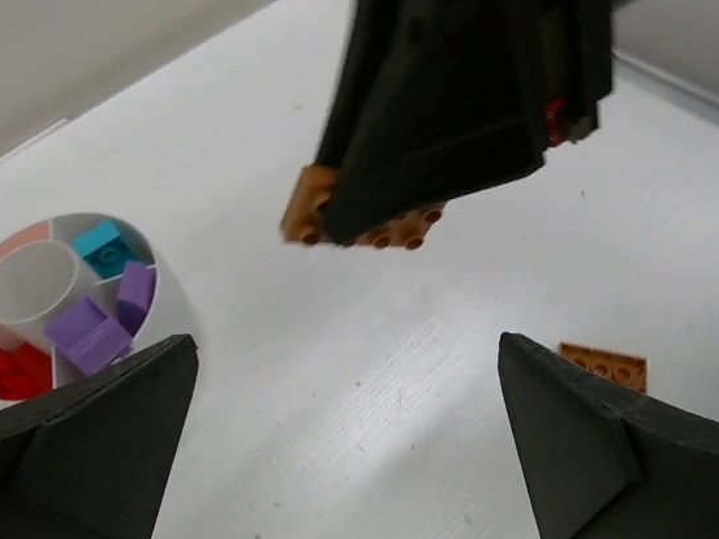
The distance from the camera to the surface at column 73, row 165 is 0.55 metres.
The camera is separated from the surface at column 154, row 145 by 0.55 metres.
The Euclidean distance from the surface at column 713, row 42 to the surface at column 154, row 145 measures 0.61 metres.
Of the surface at column 559, row 363 and the surface at column 25, row 500, the one with the larger depth is the surface at column 559, row 363.
The distance between the lens and the surface at column 394, row 25 is 0.16 metres.
The distance from the camera to the surface at column 713, row 42 is 0.55 metres.
The direct distance between the surface at column 559, row 363 and the surface at column 73, row 165 works out to 0.57 metres.
The direct distance between the surface at column 25, row 500 and the surface at column 78, row 208 works out to 0.50 metres.
